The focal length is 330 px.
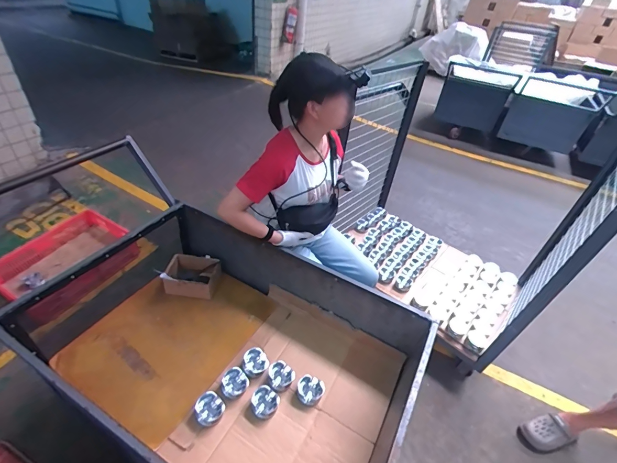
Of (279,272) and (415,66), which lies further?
(415,66)

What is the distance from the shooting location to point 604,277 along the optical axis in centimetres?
222.1

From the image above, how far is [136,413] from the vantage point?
3.294ft

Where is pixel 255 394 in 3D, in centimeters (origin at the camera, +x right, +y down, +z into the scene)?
(-16.8, 51.9, 106.0)

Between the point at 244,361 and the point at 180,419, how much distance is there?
0.811 feet

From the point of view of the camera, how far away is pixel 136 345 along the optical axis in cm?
115.6

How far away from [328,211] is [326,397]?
25.68 inches

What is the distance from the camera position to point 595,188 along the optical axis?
4.742 feet

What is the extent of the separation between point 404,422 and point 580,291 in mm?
1973

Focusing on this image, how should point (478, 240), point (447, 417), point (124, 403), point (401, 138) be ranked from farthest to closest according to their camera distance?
point (478, 240), point (401, 138), point (447, 417), point (124, 403)

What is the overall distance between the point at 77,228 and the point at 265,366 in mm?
1452

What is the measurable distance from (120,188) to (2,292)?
889 millimetres

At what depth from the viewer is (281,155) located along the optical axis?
1.107 meters

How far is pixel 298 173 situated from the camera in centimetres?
116.7

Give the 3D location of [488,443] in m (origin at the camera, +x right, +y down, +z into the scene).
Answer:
(0.786, 0.926, 1.446)

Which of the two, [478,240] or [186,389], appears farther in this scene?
[478,240]

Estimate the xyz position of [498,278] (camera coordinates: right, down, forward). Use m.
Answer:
(1.066, 0.265, 1.859)

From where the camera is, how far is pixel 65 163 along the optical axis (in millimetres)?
1115

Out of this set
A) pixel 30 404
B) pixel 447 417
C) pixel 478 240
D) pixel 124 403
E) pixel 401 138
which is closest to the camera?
pixel 124 403

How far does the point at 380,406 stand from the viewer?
3.687 feet

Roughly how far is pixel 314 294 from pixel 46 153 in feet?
6.831

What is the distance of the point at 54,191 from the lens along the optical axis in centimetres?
202.6
